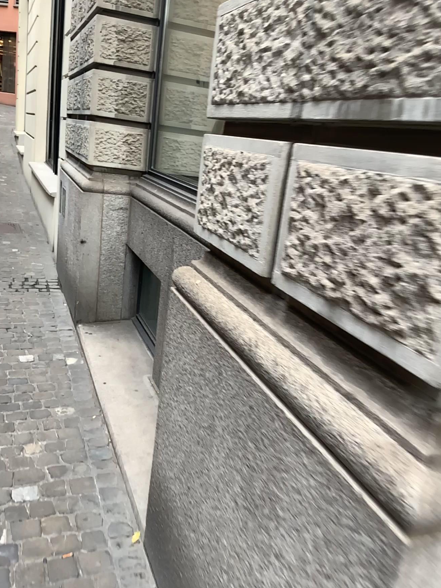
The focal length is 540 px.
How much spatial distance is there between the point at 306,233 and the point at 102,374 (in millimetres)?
2385

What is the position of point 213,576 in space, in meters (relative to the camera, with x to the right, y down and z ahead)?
(-0.02, 0.65, 1.24)

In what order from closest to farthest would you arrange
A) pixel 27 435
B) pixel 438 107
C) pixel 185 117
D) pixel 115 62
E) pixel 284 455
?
pixel 438 107 → pixel 284 455 → pixel 27 435 → pixel 115 62 → pixel 185 117

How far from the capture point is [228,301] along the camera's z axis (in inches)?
50.0

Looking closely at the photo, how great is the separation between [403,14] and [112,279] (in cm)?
325

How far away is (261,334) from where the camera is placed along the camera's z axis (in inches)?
43.1

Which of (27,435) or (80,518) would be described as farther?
(27,435)

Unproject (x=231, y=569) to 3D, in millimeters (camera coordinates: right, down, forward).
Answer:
(23, 587, 1143)

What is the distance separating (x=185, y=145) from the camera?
148 inches

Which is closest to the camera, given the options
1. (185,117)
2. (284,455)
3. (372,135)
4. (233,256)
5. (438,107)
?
(438,107)

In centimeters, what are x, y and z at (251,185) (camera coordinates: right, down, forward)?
(7, -24, 118)

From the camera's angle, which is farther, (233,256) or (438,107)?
(233,256)

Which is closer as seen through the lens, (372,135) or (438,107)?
(438,107)

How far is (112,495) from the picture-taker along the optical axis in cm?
212

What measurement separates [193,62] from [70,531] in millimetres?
2997

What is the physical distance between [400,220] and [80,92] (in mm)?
3769

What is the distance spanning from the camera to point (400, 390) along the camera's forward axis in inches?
30.7

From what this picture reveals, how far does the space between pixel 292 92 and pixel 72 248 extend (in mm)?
2957

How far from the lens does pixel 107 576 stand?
1.72 meters

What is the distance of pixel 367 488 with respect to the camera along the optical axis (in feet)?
2.39

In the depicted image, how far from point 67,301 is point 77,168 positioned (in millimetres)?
959

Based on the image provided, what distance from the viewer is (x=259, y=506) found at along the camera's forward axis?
1.03 m

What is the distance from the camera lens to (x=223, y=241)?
4.36 feet
